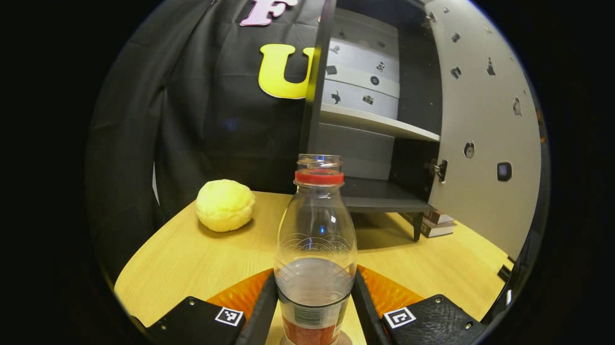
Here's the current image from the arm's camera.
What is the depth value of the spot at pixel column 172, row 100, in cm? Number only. 69.4
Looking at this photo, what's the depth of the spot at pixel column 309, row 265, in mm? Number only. 106
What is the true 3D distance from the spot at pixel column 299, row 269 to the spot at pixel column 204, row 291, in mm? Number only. 246
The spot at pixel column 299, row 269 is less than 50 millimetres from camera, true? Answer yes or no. No.
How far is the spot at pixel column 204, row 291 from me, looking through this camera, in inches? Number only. 8.7
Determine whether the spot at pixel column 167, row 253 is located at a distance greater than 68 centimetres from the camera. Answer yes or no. No.
